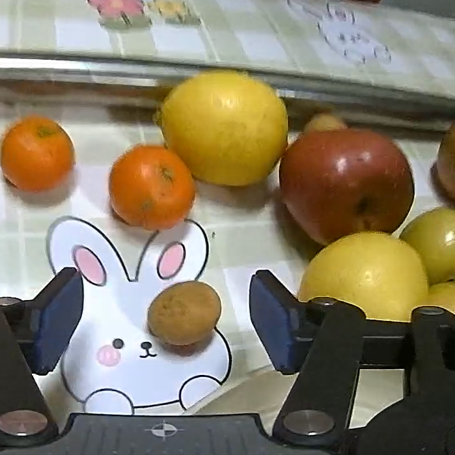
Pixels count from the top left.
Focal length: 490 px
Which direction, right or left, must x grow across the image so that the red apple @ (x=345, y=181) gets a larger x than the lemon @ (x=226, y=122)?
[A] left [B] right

B

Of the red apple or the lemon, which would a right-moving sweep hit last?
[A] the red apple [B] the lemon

A

